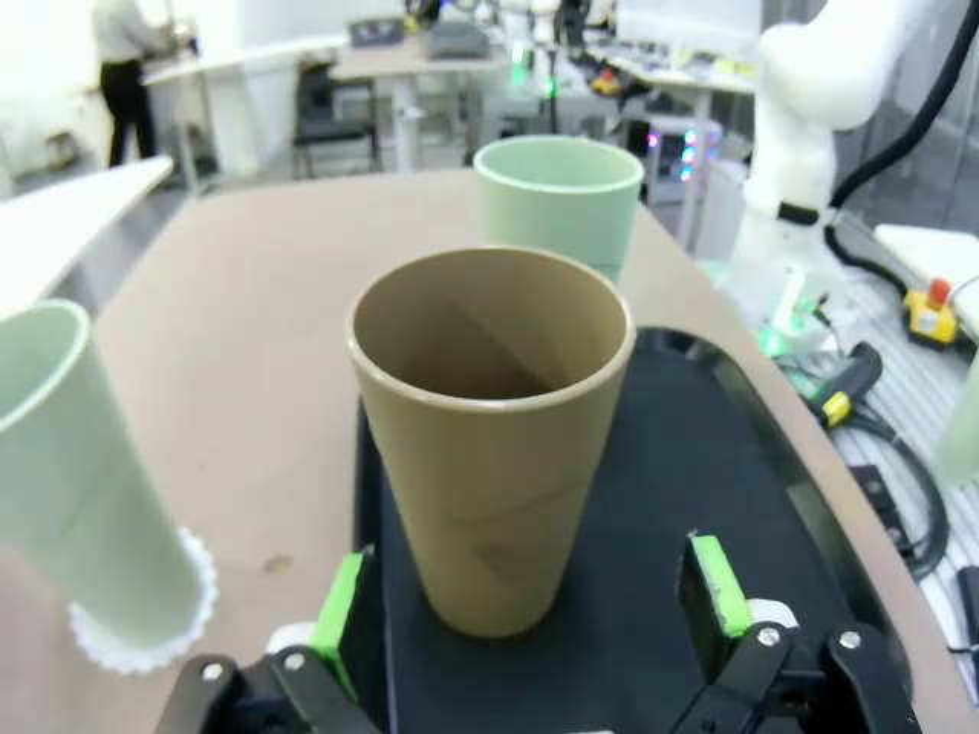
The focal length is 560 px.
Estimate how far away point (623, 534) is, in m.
0.286
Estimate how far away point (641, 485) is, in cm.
31.2
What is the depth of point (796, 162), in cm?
55.4
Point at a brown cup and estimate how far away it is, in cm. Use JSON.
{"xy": [490, 444], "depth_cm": 13.9}
